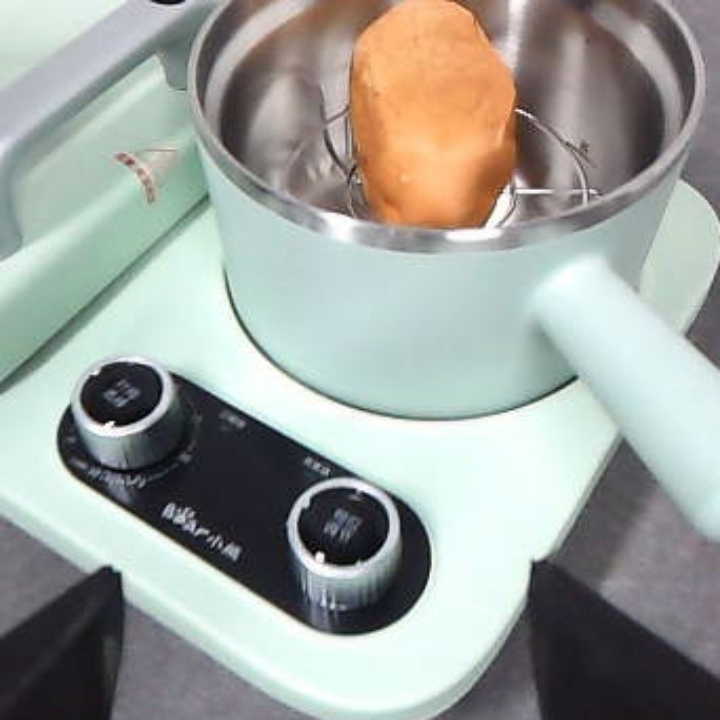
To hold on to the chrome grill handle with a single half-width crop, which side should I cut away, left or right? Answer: Right
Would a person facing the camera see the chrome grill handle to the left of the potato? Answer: No
